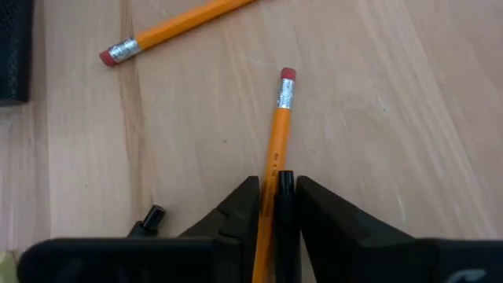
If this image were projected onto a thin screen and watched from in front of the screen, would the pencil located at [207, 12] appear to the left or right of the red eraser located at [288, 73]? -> Left.
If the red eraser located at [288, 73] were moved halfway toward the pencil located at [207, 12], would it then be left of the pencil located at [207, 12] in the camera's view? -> No.
